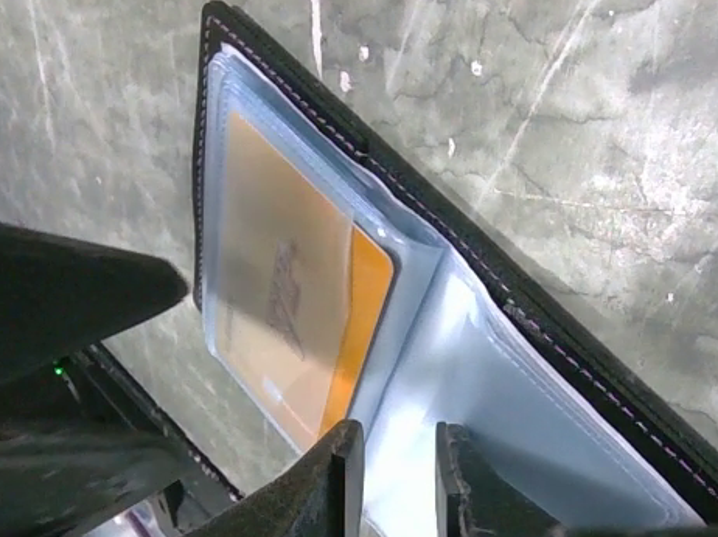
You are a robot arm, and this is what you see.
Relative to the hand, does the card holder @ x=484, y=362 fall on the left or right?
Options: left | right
right
